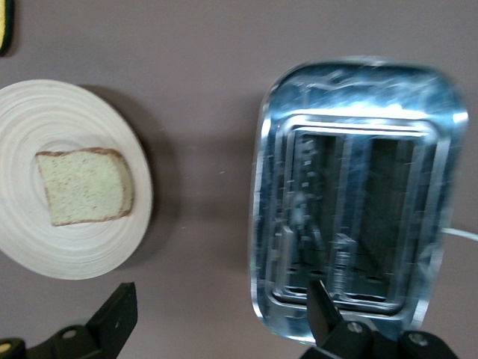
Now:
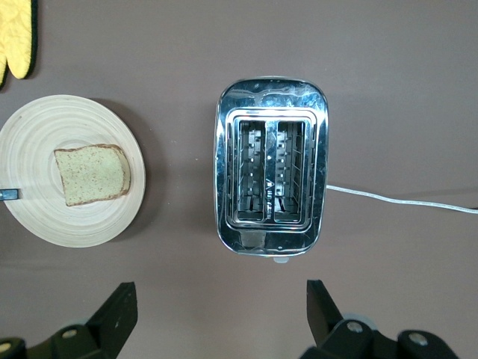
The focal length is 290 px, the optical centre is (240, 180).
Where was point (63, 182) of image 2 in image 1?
[48, 196]
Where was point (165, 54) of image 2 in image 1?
[183, 25]
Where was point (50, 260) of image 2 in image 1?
[36, 286]
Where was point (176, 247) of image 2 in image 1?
[191, 283]
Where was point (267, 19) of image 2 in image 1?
out of view
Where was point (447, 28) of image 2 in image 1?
out of view
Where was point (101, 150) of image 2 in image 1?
[95, 157]
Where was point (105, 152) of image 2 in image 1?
[100, 159]
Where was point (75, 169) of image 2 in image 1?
[63, 180]
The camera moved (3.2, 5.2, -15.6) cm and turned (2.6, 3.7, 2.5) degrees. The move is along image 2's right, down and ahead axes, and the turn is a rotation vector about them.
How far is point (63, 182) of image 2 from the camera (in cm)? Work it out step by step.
In image 1: (48, 196)
Lens distortion: small
Corrected for the turn = (48, 196) rotated by (-2.6, -3.7, -2.5) degrees = (20, 220)
Parallax in x = 20 - 63 = -43 px
Pixels from centre = 20 - 240 = -220 px
Depth = (focal length · move right - pixels from centre · move ahead) / parallax = (290 · 3.2 - (-220) · (-15.6)) / (-43) = (928 - 3432) / (-43) = -2504 / (-43) = 58.2 cm
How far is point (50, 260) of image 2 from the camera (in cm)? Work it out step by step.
In image 1: (36, 286)
Lens distortion: small
Corrected for the turn = (36, 286) rotated by (-2.6, -3.7, -2.5) degrees = (8, 317)
Parallax in y = 317 - 260 = 57 px
Pixels from centre = 317 - 180 = 137 px
Depth = (focal length · move down - pixels from centre · move ahead) / parallax = (290 · 5.2 - 137 · (-15.6)) / 57 = (1508 - (-2137.2)) / 57 = 3645.2 / 57 = 64.0 cm
